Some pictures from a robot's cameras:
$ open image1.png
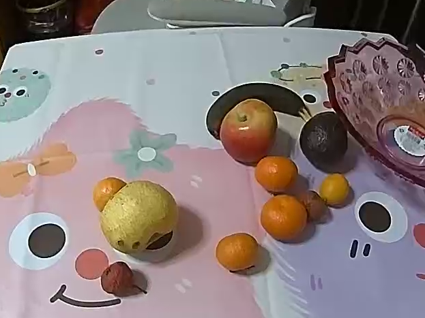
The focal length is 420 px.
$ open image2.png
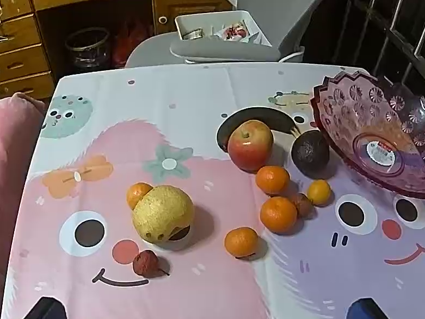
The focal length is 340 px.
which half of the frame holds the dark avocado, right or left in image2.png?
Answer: Right
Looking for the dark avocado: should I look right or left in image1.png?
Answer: Right
